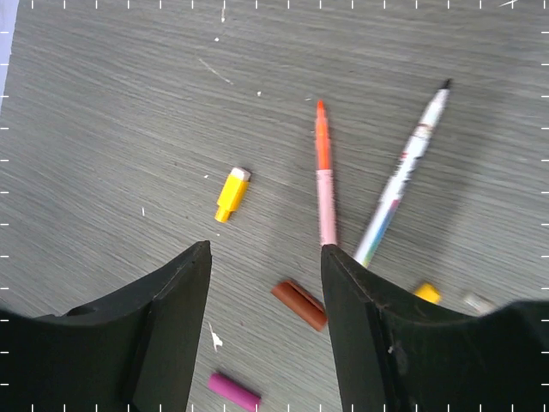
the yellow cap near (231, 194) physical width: 16mm
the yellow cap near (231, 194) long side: 42mm
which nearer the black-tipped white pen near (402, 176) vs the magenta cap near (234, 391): the black-tipped white pen
